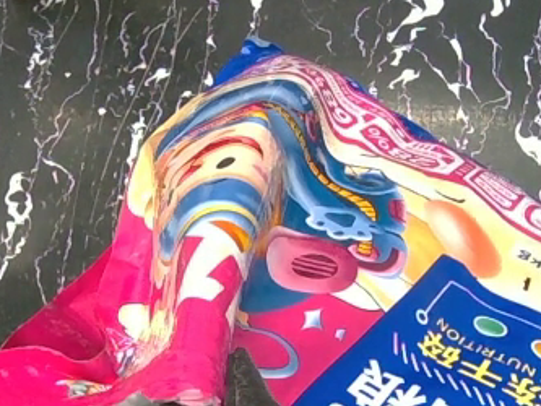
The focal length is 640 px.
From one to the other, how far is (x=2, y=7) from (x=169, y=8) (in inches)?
6.24

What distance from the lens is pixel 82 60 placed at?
0.537 metres

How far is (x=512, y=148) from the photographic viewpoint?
0.450 metres

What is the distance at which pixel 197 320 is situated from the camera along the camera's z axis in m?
0.119

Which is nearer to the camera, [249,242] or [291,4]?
[249,242]

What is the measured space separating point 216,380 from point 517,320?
0.123 metres

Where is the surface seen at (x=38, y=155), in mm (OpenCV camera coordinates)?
(-191, -39, 519)

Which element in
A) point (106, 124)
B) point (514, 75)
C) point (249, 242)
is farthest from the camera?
point (106, 124)

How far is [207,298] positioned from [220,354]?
0.014 metres

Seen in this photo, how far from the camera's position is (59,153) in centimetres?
51.5

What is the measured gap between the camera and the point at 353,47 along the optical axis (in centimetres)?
49.5

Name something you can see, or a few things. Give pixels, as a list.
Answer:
- bag [392, 323]

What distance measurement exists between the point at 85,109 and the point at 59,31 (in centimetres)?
8.0

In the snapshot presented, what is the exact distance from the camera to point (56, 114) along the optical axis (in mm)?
526

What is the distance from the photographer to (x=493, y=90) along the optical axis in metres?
0.466

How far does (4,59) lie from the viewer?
0.553 meters

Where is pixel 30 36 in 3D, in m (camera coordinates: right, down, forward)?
(-0.207, -0.143, 0.554)
